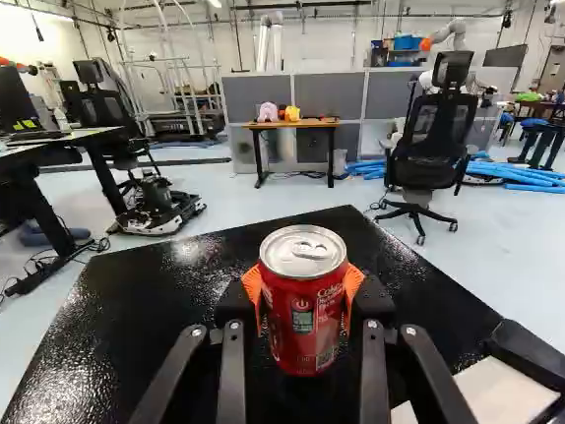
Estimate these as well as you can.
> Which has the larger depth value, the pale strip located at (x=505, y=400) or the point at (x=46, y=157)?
point at (x=46, y=157)
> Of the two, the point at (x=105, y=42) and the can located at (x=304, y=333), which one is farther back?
point at (x=105, y=42)
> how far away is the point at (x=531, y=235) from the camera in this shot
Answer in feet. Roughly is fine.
5
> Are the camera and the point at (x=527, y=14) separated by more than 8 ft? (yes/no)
Yes.
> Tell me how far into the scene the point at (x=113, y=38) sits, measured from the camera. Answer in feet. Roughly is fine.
21
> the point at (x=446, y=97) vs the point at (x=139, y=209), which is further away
point at (x=139, y=209)
